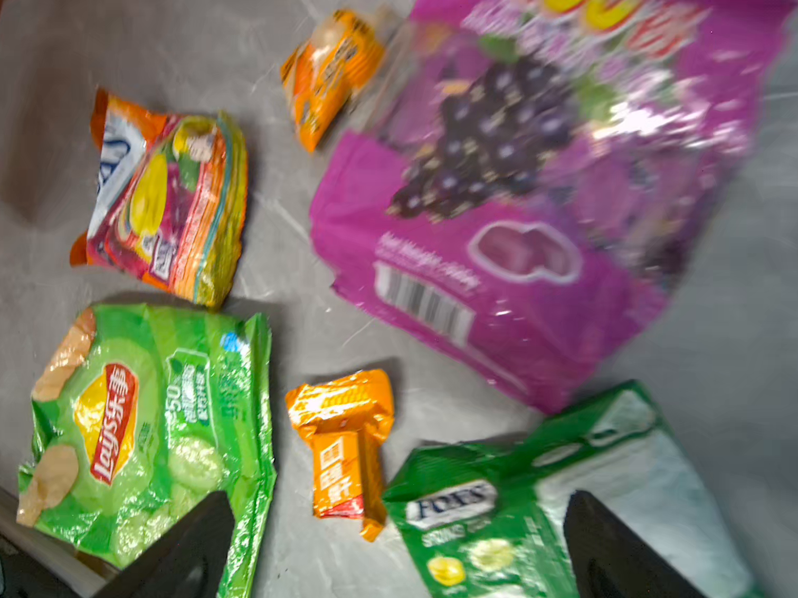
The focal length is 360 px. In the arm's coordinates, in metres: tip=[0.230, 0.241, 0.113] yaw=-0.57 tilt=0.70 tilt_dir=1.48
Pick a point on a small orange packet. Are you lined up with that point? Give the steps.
Small orange packet: at (343, 412)
Spot straight below the gripper: (467, 440)
Error right in the picture ≈ -0.069 m
Error up in the picture ≈ 0.011 m
Picture right, in the arm's axes = (cos(yaw), sin(yaw)) = (cos(-0.57), sin(-0.57)) = (0.842, -0.540)
Picture up, in the arm's axes = (-sin(yaw), cos(yaw)) = (0.540, 0.842)
Move = error right · picture right + error up · picture up = -0.069 · (0.842, -0.540) + 0.011 · (0.540, 0.842) = (-0.052, 0.047) m
Goal = tip + move = (0.230, 0.241) + (-0.052, 0.047) = (0.178, 0.288) m
Distance to move = √((-0.052)² + 0.047²) = 0.070 m
Lined up (within 0.02 m)? 0.070 ≥ 0.02, so no
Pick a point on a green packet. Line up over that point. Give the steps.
Green packet: at (474, 499)
Spot straight below the gripper: (467, 440)
Error right in the picture ≈ 0.006 m
Error up in the picture ≈ -0.021 m
Picture right, in the arm's axes = (cos(yaw), sin(yaw)) = (cos(-0.57), sin(-0.57)) = (0.842, -0.540)
Picture up, in the arm's axes = (-sin(yaw), cos(yaw)) = (0.540, 0.842)
Move = error right · picture right + error up · picture up = 0.006 · (0.842, -0.540) + (-0.021) · (0.540, 0.842) = (-0.006, -0.021) m
Goal = tip + move = (0.230, 0.241) + (-0.006, -0.021) = (0.224, 0.220) m
Distance to move = √((-0.006)² + (-0.021)²) = 0.022 m
Lined up before the move (within 0.02 m)? 0.022 ≥ 0.02, so no
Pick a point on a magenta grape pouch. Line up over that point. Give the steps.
Magenta grape pouch: at (512, 207)
Spot straight below the gripper: (467, 440)
Error right in the picture ≈ 0.029 m
Error up in the picture ≈ 0.094 m
Picture right, in the arm's axes = (cos(yaw), sin(yaw)) = (cos(-0.57), sin(-0.57)) = (0.842, -0.540)
Picture up, in the arm's axes = (-sin(yaw), cos(yaw)) = (0.540, 0.842)
Move = error right · picture right + error up · picture up = 0.029 · (0.842, -0.540) + 0.094 · (0.540, 0.842) = (0.075, 0.063) m
Goal = tip + move = (0.230, 0.241) + (0.075, 0.063) = (0.305, 0.304) m
Distance to move = √(0.075² + 0.063²) = 0.098 m
Lined up before the move (within 0.02 m)? 0.098 ≥ 0.02, so no
